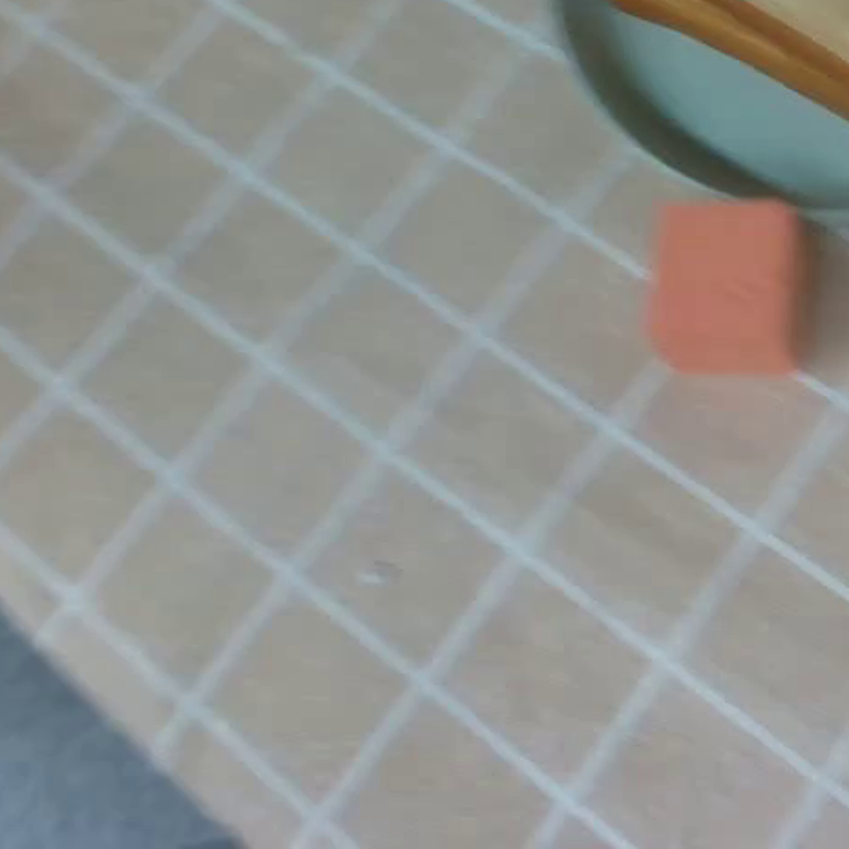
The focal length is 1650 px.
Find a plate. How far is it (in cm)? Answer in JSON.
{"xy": [747, 139], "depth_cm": 46.1}
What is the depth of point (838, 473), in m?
0.42
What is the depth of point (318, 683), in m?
0.42
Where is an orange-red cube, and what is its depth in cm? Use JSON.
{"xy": [723, 303], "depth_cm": 40.8}
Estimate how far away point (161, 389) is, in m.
0.47
